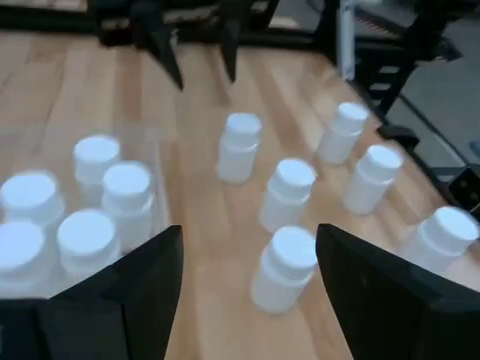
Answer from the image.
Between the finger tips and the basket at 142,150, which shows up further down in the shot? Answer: the finger tips
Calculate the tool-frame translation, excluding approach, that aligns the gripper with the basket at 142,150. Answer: left by 4.3 inches, down by 1.5 inches
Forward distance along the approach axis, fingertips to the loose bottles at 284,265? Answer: roughly 3.6 inches
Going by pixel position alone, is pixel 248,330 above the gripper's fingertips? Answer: no
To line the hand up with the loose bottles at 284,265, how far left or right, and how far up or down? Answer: right by 1.2 inches, down by 2.9 inches
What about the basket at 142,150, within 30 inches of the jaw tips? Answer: yes
